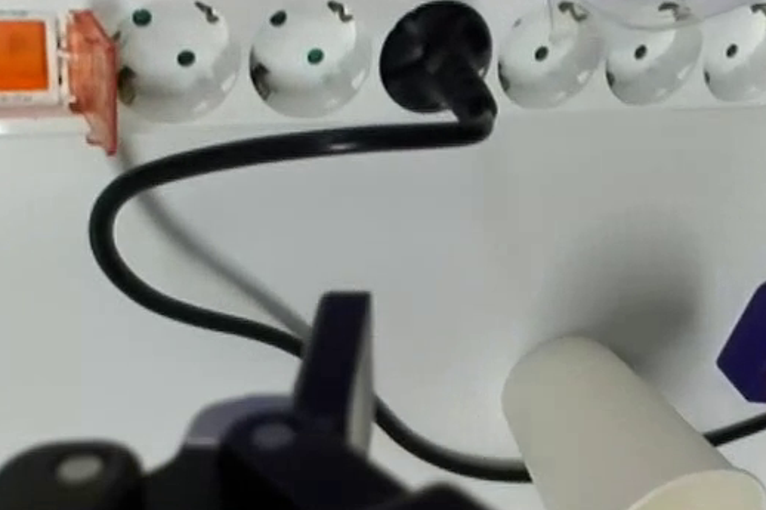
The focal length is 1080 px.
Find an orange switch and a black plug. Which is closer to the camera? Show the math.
Orange switch: at (9, 43), depth ≈ 30.6 cm
Black plug: at (436, 48), depth ≈ 34.3 cm
Compare the depths: 30.6 < 34.3
Closer to the camera: orange switch
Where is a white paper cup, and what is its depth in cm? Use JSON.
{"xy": [654, 506], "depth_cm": 42.9}
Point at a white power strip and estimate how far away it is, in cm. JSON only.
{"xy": [246, 25], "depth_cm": 32.7}
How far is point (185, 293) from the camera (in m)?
0.413
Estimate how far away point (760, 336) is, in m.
0.538
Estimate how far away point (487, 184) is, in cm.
44.1
